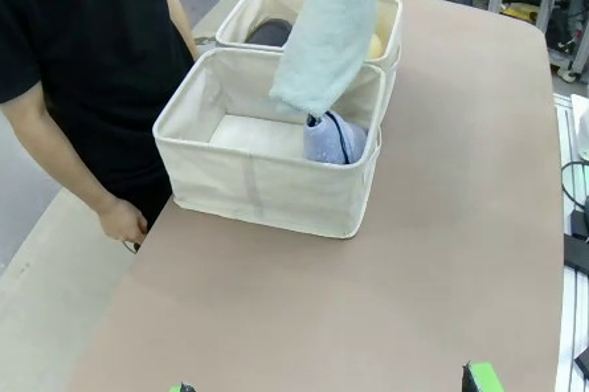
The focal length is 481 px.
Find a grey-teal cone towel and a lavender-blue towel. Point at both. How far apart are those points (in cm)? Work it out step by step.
Grey-teal cone towel: pixel (328, 24), depth ≈ 47.1 cm
Lavender-blue towel: pixel (331, 139), depth ≈ 54.9 cm
Gap across the image ≈ 11.1 cm
Depth gap = 54.9 - 47.1 = 7.8 cm
Total distance = sqrt(gap across the image^2 + depth gap^2) = sqrt(11.1^2 + 7.8^2) = 13.6 cm
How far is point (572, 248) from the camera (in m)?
0.78
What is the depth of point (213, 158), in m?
0.60
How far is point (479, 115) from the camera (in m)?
0.79
